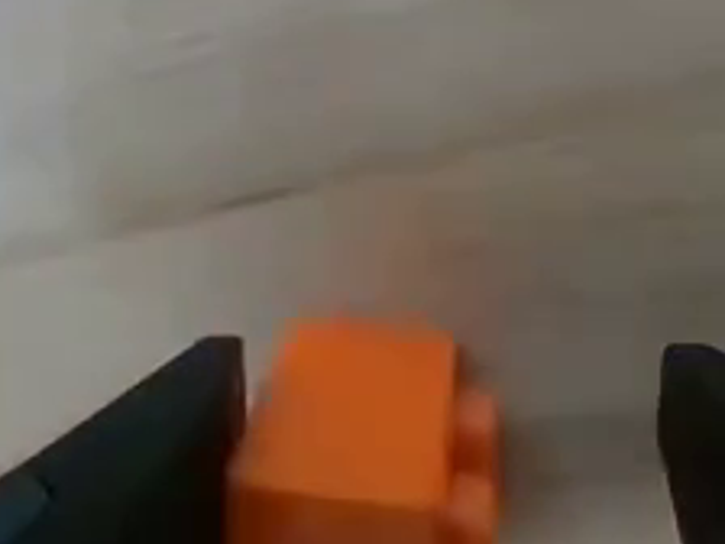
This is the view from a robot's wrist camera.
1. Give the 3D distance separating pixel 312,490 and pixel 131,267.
Roughly 4.5 cm
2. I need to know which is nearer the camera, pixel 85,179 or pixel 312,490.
Pixel 312,490
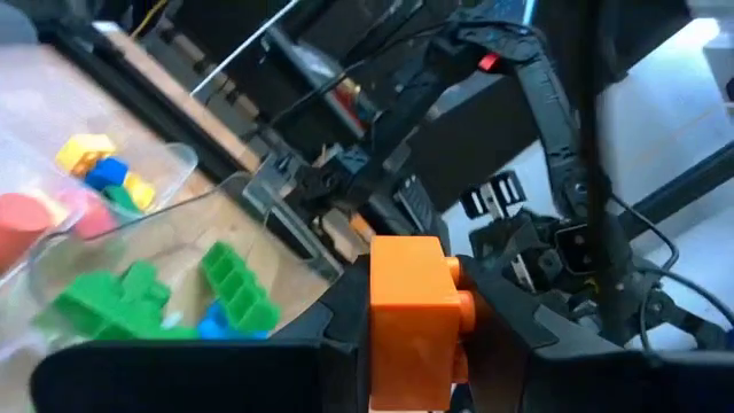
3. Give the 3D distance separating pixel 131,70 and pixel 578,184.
Roughly 59.0 cm
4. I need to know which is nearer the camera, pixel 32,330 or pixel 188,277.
Pixel 32,330
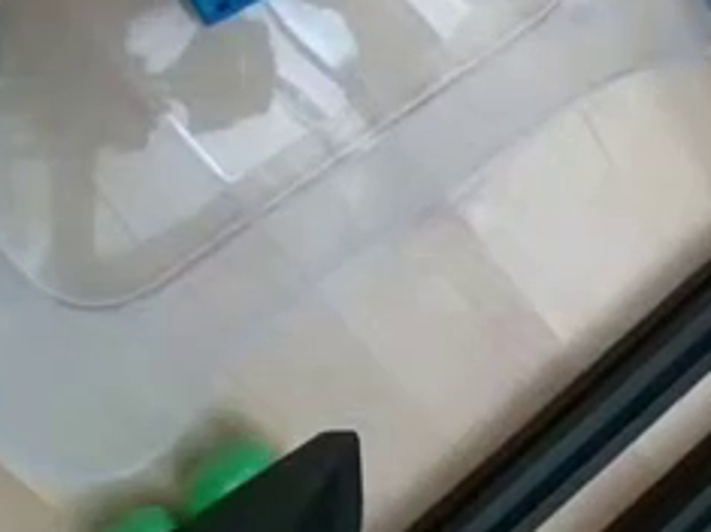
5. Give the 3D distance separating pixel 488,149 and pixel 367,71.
Roughly 4.2 cm
